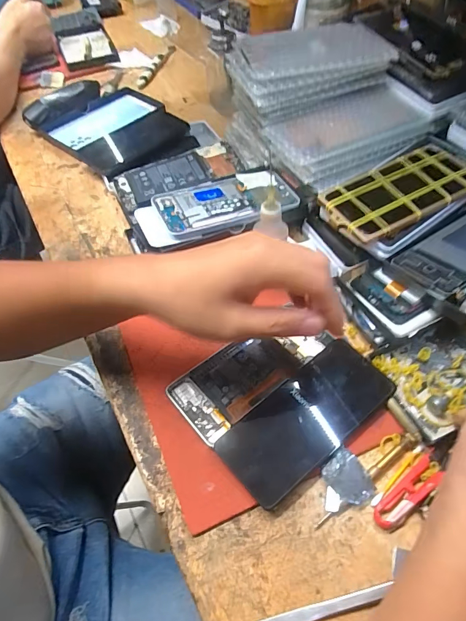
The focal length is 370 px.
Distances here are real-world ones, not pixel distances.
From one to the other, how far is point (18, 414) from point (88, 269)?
33.3 cm

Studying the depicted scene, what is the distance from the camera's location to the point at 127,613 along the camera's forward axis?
336mm

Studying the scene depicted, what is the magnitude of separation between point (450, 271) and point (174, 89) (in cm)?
56.8

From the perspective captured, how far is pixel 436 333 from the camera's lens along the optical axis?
0.353 meters

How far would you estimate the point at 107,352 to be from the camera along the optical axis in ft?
1.238

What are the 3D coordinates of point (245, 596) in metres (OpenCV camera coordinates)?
(0.009, 0.204, 0.235)

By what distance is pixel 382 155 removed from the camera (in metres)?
0.446

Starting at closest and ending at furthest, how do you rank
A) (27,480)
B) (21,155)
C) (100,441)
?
(27,480) < (100,441) < (21,155)

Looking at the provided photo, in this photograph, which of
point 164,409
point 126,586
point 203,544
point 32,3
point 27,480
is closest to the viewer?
point 203,544

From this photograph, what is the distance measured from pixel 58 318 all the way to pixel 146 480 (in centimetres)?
14.9

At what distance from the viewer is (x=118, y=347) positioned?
37.9 centimetres

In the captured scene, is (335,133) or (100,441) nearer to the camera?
(335,133)

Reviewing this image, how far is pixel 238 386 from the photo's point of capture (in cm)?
32.9

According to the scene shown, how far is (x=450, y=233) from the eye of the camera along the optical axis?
380mm

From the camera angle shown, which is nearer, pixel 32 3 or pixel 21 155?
pixel 21 155

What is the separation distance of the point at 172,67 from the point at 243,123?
0.358 m

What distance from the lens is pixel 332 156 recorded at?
423 mm

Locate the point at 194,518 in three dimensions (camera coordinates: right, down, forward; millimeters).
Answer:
(-30, 163, 270)

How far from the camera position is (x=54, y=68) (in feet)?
2.498

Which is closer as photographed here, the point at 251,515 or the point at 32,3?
the point at 251,515

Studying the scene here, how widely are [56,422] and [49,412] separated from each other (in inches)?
0.82

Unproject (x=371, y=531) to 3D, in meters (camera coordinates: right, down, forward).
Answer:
(0.106, 0.169, 0.254)

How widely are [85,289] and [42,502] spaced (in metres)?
0.297
